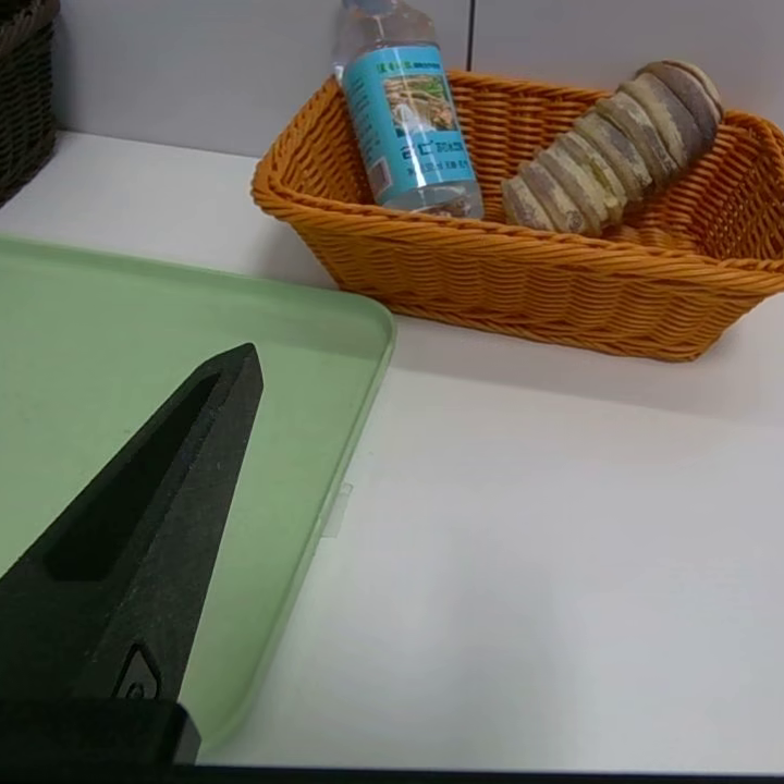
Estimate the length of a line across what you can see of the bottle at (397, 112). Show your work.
True size ≈ 5.9 cm
Edges: (354, 125), (451, 97)
Size in pixels = sqrt((451 - 354)^2 + (125 - 97)^2) = 101 px
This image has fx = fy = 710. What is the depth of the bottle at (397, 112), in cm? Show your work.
Depth = focal length * true size / size in pixels = 710 * 5.9 / 101 = 41.5 cm
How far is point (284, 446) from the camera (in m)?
0.35
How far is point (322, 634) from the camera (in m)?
0.28
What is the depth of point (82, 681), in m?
0.07
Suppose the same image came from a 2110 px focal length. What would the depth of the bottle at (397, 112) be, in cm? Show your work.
Depth = focal length * true size / size in pixels = 2110 * 5.9 / 101 = 123.3 cm
